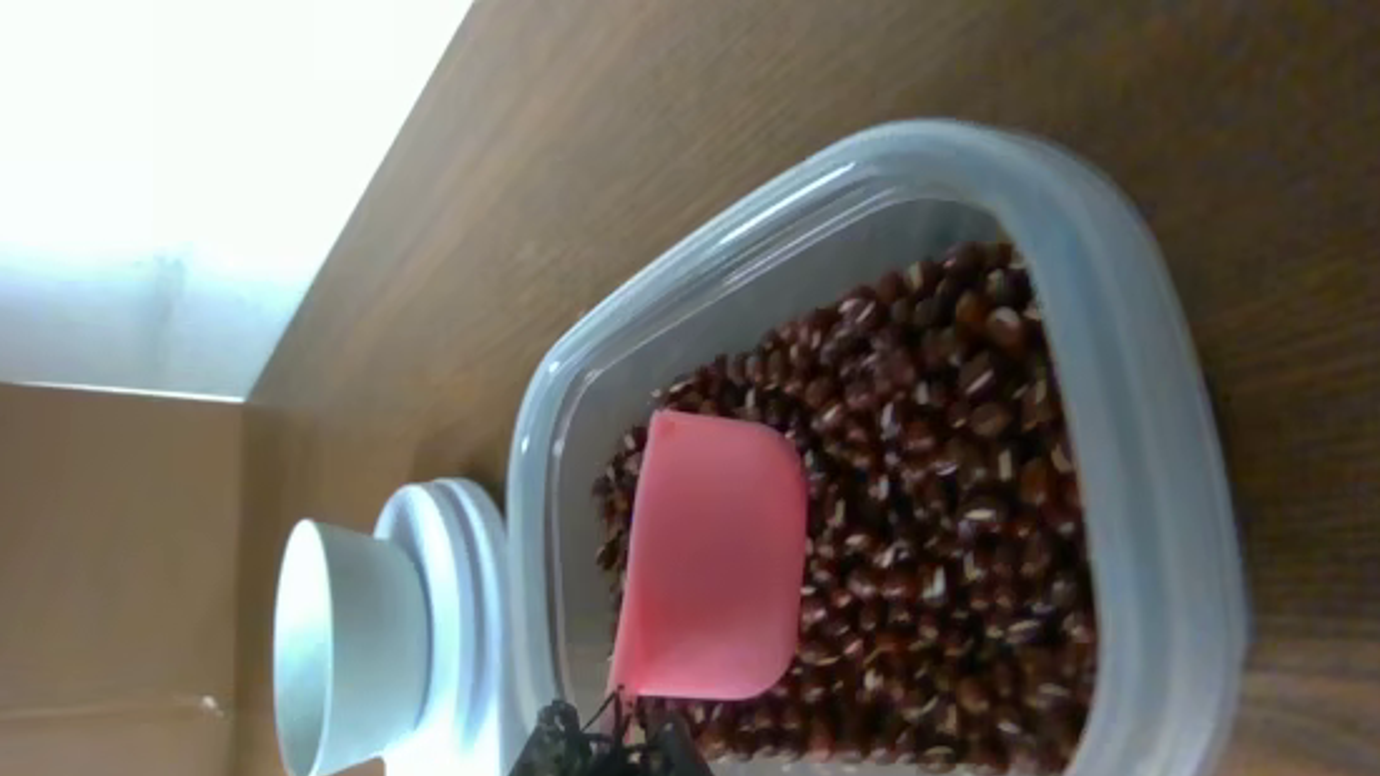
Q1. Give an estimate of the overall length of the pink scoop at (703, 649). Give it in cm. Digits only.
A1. 3.7

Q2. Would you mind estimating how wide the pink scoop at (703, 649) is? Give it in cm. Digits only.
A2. 2.4

